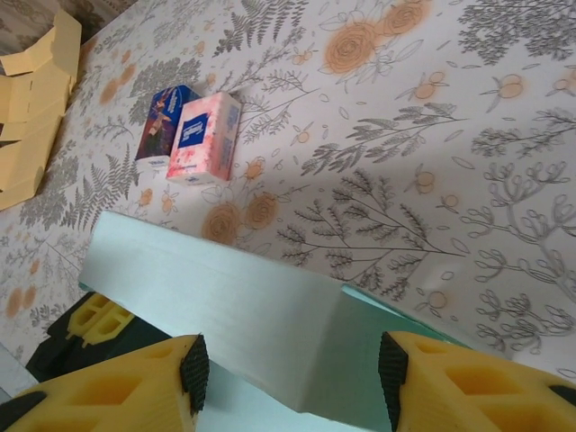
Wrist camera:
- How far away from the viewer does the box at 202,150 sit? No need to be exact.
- 0.28 m
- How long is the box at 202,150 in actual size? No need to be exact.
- 0.08 m
